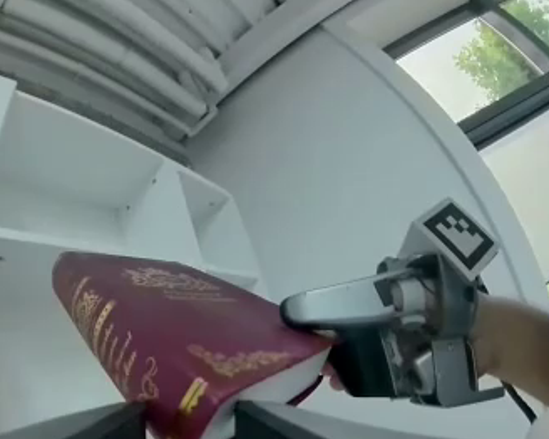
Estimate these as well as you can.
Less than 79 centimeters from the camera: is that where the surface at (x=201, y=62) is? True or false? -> False.
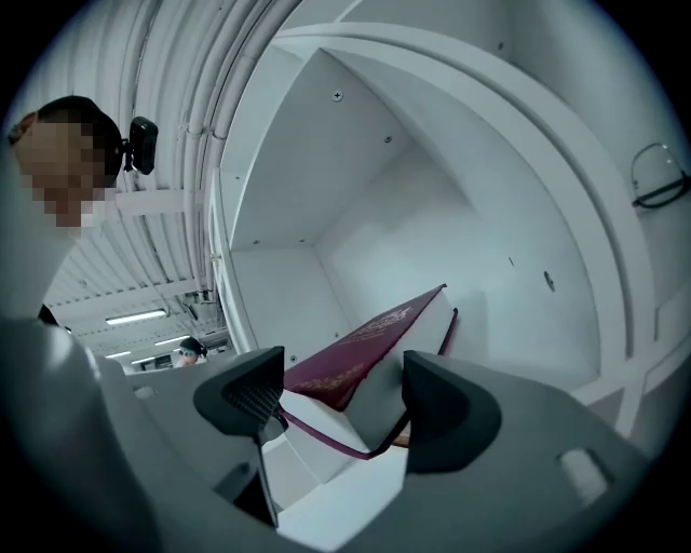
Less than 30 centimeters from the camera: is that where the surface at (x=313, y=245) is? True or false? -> False.
